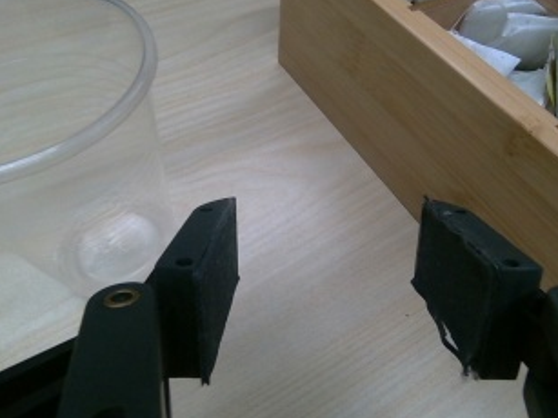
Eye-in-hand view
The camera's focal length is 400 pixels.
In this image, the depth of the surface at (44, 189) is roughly 3.4 inches.
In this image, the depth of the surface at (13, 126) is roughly 5.2 inches.
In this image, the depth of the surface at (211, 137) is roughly 8.2 inches.
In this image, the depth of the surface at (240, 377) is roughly 5.7 inches.
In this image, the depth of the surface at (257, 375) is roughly 5.8 inches.
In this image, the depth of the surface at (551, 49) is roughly 5.5 inches.
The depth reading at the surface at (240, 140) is 8.2 inches.
